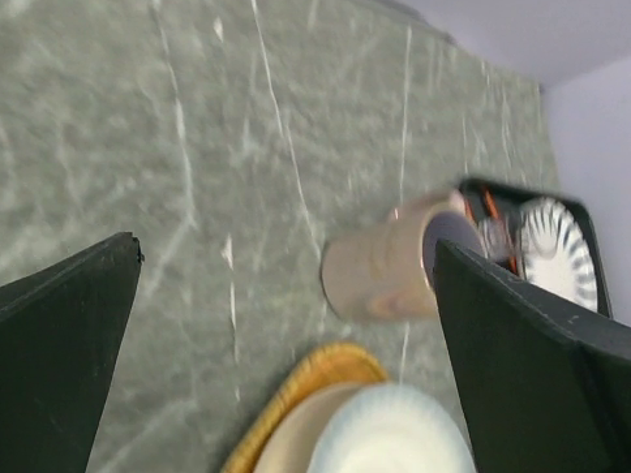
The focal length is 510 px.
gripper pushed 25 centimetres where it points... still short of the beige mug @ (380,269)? no
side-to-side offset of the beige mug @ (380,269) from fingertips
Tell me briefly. Roughly 6.1 centimetres right for the beige mug @ (380,269).
